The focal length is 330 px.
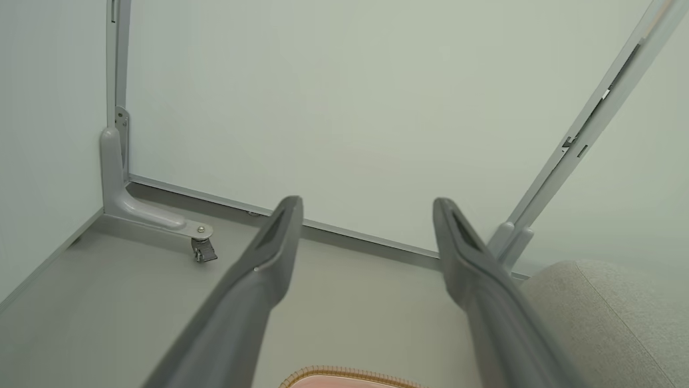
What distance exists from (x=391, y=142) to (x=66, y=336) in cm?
69.2

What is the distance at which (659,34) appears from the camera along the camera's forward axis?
2.010 ft

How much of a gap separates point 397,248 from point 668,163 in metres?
0.736

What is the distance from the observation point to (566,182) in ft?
2.616

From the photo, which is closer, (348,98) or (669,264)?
(348,98)

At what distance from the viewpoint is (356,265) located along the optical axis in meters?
0.881

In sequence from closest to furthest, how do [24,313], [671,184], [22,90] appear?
[22,90]
[24,313]
[671,184]

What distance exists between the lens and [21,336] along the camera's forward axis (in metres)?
0.501

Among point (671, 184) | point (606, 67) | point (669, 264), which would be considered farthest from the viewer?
point (669, 264)

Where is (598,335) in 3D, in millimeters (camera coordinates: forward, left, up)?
(478, -395, -221)

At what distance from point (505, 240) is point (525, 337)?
2.960ft

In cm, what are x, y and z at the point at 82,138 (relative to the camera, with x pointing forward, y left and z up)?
(52.7, 42.4, 9.0)

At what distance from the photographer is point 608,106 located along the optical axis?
0.699m

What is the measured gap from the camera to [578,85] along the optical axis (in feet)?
2.209

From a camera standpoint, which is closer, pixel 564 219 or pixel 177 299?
pixel 177 299

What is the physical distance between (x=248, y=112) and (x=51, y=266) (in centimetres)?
47.6

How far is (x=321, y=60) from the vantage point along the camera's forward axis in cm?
64.2

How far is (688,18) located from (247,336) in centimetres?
98.5

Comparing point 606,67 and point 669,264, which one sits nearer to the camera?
point 606,67

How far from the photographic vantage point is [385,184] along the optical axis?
2.599 feet

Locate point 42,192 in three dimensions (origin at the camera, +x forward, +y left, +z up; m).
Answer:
(0.472, 0.441, 0.002)

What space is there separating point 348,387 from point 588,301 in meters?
0.420

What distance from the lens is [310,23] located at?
1.987ft
